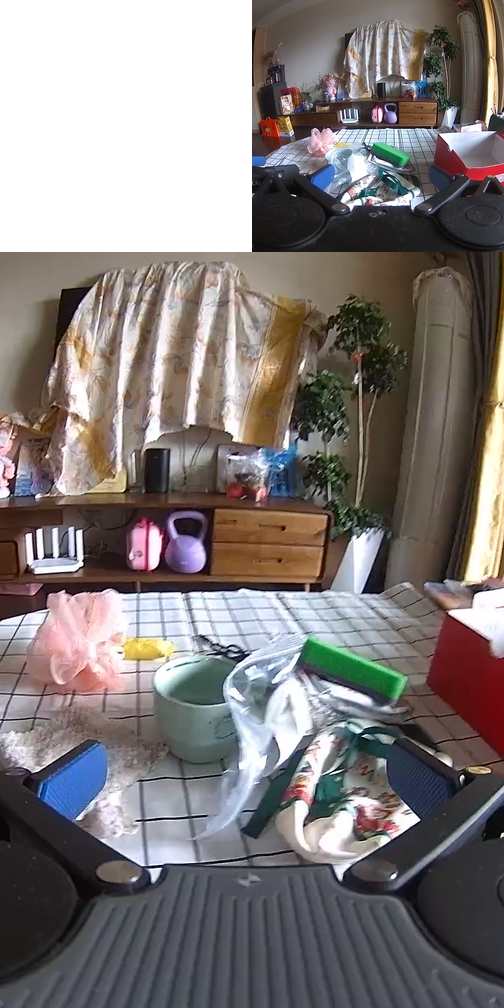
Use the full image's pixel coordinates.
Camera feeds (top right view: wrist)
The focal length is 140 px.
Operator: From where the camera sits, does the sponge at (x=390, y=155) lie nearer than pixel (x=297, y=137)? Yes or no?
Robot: Yes
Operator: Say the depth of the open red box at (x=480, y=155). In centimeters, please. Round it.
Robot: 47 cm
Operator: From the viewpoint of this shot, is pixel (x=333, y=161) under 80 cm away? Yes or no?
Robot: Yes
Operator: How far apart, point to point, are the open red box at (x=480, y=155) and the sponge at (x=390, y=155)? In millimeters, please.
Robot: 390 mm
